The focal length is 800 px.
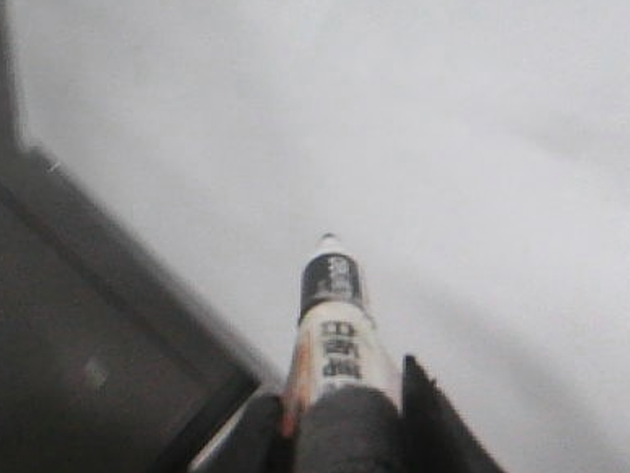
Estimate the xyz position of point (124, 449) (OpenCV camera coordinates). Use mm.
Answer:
(-284, 317, 1204)

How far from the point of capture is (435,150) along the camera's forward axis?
1.105 feet

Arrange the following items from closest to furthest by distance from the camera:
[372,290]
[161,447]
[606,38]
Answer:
[606,38] < [372,290] < [161,447]

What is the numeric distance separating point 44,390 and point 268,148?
2.416 feet

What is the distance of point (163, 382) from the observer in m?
1.187

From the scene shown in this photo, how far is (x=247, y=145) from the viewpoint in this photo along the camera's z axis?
456mm

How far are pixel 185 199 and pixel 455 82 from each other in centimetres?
27.2

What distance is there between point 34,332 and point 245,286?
575 millimetres

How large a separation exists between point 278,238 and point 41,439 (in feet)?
2.517

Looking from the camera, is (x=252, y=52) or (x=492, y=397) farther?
(x=252, y=52)

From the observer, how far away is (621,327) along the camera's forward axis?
290 millimetres

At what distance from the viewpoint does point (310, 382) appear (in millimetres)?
113

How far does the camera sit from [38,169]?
0.900m

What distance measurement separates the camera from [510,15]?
28.5 cm

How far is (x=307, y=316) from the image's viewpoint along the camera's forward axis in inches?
5.43

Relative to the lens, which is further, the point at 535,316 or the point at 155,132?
the point at 155,132

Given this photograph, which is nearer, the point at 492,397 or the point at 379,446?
the point at 379,446

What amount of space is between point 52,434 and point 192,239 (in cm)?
66.2

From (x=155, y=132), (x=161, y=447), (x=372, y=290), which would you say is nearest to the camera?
(x=372, y=290)

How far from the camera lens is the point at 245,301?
523 mm

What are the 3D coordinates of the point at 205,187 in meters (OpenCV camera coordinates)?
(-0.070, -0.031, 0.516)

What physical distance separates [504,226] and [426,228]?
0.152 ft

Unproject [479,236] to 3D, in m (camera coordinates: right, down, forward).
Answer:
(0.069, 0.000, 0.333)
